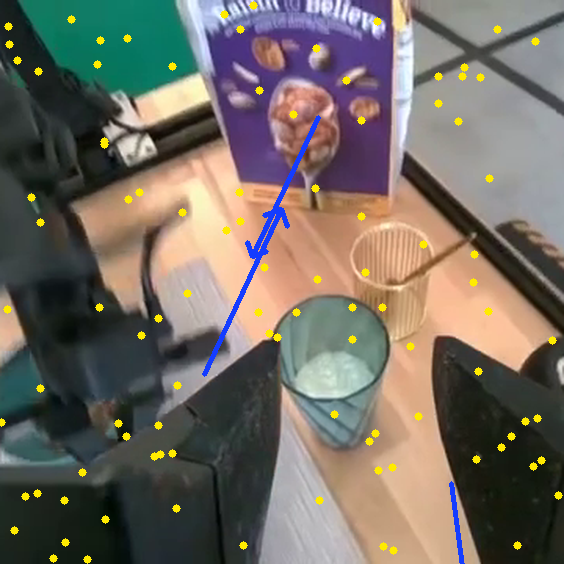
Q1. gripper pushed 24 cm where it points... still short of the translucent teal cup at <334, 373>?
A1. yes

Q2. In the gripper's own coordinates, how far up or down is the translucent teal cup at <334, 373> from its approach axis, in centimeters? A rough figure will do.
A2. down 18

